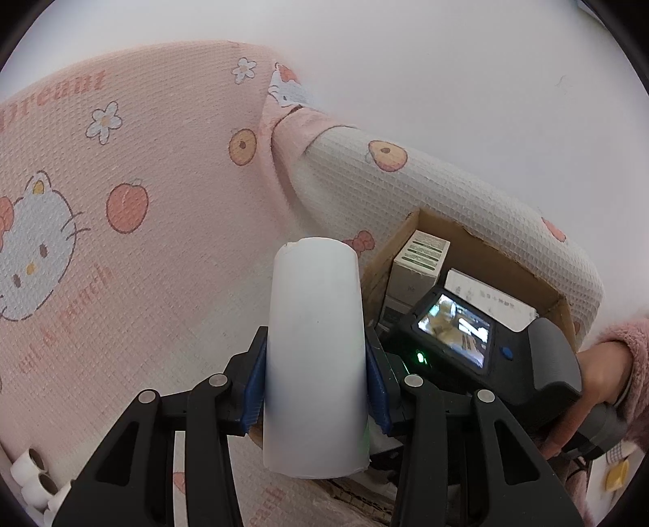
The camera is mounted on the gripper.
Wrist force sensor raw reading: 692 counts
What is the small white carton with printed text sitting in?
An open cardboard box
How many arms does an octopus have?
Eight
Quick sanity check: the pink cat-print blanket at (x=122, y=203) more than 0.52 metres out from the camera? (yes/no)
No.
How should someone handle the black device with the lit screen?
Hold it firmly by its body and avoid pressing on or scratching the screen.
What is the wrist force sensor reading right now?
692 counts
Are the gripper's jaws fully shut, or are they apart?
Apart, around a white cylinder
I need the actual distance from the open cardboard box at (x=410, y=227) to the white paper roll at (x=314, y=345), not the on-screen one. Give it in metres. Number only.
0.225
